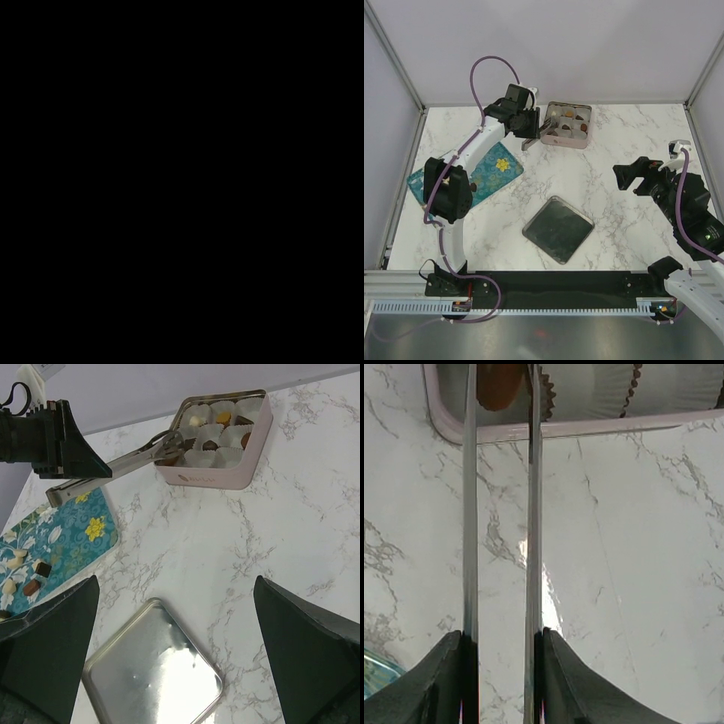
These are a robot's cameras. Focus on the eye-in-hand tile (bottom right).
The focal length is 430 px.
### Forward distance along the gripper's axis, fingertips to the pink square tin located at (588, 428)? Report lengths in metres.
0.145 metres

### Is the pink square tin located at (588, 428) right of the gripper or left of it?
right

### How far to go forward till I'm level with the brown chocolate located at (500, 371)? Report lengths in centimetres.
12.7 centimetres

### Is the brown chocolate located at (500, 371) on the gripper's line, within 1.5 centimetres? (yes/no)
no

